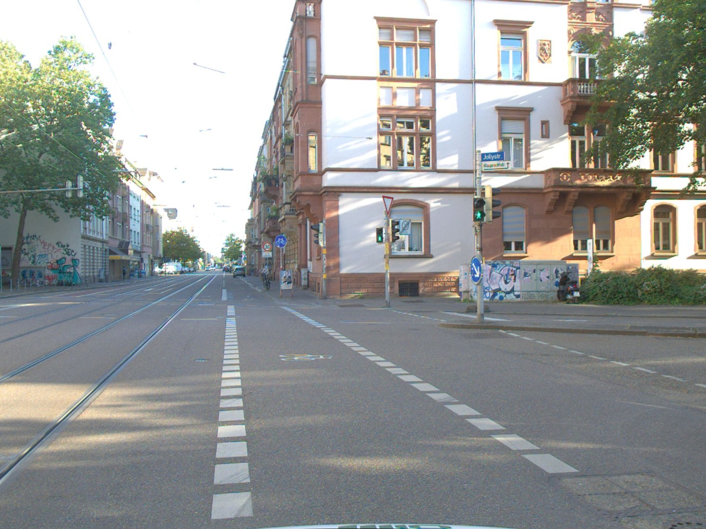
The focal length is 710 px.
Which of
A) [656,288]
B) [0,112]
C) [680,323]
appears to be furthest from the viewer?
[0,112]

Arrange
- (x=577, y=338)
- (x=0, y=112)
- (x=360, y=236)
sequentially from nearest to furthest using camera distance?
(x=577, y=338)
(x=360, y=236)
(x=0, y=112)

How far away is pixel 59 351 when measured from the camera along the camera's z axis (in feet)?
44.6

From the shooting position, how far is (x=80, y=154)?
194 feet

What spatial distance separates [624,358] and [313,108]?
24.7 m

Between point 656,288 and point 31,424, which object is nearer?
point 31,424

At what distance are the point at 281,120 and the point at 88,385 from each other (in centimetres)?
5585

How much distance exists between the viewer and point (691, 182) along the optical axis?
30181mm

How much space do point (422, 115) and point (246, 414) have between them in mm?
27572

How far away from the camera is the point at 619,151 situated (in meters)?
28.1

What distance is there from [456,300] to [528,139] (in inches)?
375

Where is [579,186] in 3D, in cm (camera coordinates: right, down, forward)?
(1057, -348, 3318)

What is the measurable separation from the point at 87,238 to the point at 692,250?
52516 mm

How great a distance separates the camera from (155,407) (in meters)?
7.77

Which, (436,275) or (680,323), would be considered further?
(436,275)

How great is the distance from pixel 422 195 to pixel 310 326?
16855mm

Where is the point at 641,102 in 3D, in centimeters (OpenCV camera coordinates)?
(1104, -591, 2716)

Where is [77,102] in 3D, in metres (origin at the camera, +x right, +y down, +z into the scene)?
(-21.93, -12.26, 56.77)

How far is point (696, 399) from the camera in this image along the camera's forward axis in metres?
8.22

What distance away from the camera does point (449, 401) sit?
26.2 feet

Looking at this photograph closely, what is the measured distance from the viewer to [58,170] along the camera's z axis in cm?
5420

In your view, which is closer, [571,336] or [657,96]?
[571,336]

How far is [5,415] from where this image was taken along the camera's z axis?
7558 mm
